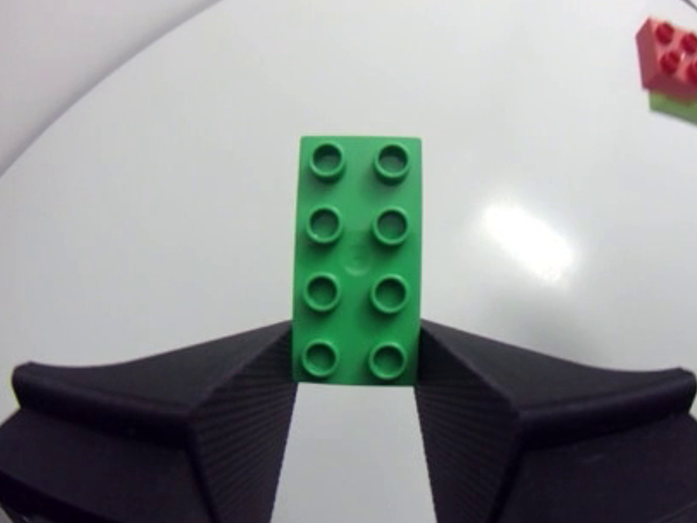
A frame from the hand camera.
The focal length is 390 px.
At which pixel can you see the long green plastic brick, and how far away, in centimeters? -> (357, 262), 9.5 cm
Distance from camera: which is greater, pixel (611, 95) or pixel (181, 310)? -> pixel (611, 95)
